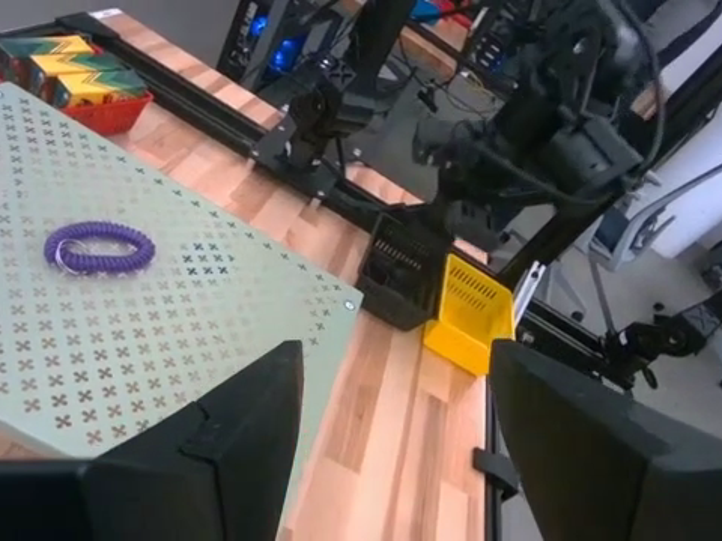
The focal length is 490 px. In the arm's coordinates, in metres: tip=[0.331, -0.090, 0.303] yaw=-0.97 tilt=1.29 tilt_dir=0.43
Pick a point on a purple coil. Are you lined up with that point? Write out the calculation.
Purple coil: at (86, 263)
Spot straight below the gripper: below the picture
Gap right in the picture ≈ -0.105 m
Gap up in the picture ≈ 0.152 m
Picture right, in the arm's axes = (cos(yaw), sin(yaw)) = (cos(-0.97), sin(-0.97)) = (0.565, -0.825)
Picture up, in the arm's axes = (-sin(yaw), cos(yaw)) = (0.825, 0.565)
Move = gap right * picture right + gap up * picture up = -0.105 * (0.565, -0.825) + 0.152 * (0.825, 0.565) = (0.066, 0.173) m
New position = tip + move = (0.331, -0.090) + (0.066, 0.173) = (0.397, 0.083) m
Length of the move = sqrt(0.066^2 + 0.173^2) = 0.185 m
Lined up (within 0.02 m)? 0.185 >= 0.02, so no
